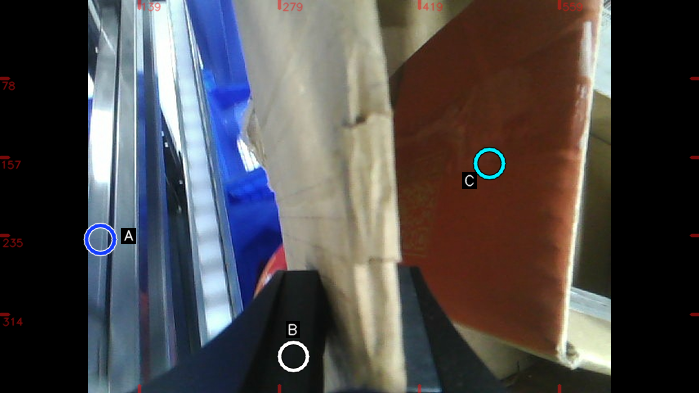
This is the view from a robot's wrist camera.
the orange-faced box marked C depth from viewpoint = 179 millimeters
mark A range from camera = 373 millimeters
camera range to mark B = 74 millimeters
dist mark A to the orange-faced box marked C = 350 millimeters
